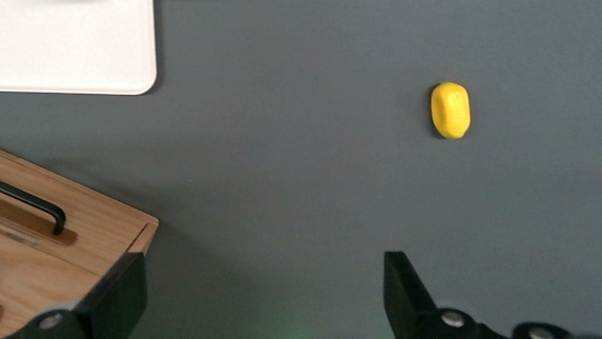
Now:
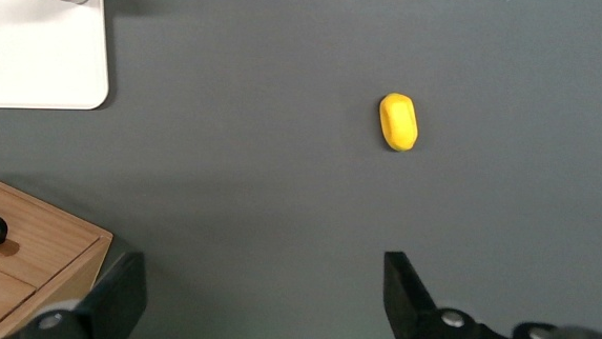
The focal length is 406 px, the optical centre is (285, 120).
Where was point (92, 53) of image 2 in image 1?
[140, 36]
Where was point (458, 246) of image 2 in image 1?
[498, 230]
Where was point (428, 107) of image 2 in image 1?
[478, 96]
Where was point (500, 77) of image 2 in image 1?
[550, 66]
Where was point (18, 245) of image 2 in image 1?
[75, 234]
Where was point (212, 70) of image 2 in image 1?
[264, 55]
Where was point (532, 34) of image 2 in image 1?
[585, 24]
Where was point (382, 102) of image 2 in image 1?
[436, 90]
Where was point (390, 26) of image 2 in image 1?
[446, 14]
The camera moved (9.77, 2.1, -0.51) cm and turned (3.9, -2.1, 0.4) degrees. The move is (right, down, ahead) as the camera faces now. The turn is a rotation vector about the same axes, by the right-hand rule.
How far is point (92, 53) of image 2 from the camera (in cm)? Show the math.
In image 1: (140, 36)
Lens distortion: small
Without the rotation = (140, 36) rotated by (-3.9, 2.1, -0.4) degrees = (158, 66)
Shift in x = 158 - 92 = 66 px
Pixels from centre = 158 - 285 = -127 px
Depth = (focal length · move right - pixels from centre · move ahead) / shift = (406 · 9.77 - (-127) · (-0.51)) / 66 = (3966.62 - 64.77) / 66 = 3901.85 / 66 = 59.1 cm
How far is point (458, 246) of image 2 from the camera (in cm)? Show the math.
In image 1: (498, 230)
Lens distortion: small
Without the rotation = (498, 230) rotated by (-3.9, 2.1, -0.4) degrees = (523, 261)
Shift in x = 523 - 458 = 65 px
Pixels from centre = 523 - 285 = 238 px
Depth = (focal length · move right - pixels from centre · move ahead) / shift = (406 · 9.77 - 238 · (-0.51)) / 65 = (3966.62 - (-121.38)) / 65 = 4088 / 65 = 62.9 cm
